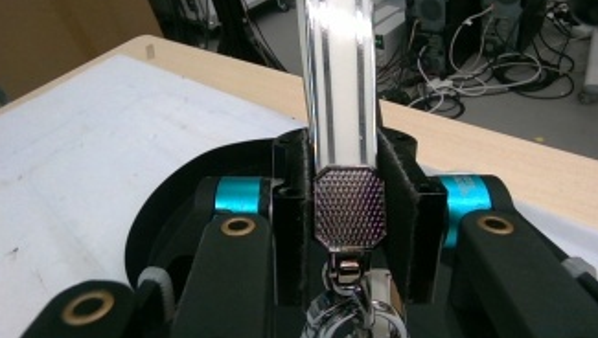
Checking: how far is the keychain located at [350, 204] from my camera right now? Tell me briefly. In camera coordinates, the keychain located at [350, 204] has a depth of 8.7 cm.
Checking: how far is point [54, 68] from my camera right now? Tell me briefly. In camera coordinates, point [54, 68] has a depth of 176.4 cm.
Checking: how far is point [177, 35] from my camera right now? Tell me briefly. In camera coordinates, point [177, 35] has a depth of 214.2 cm.
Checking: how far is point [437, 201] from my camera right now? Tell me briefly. In camera coordinates, point [437, 201] has a depth of 7.2 cm.
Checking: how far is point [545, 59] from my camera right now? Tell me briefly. In camera coordinates, point [545, 59] has a depth of 153.0 cm.
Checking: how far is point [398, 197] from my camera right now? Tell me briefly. In camera coordinates, point [398, 197] has a depth of 8.0 cm.
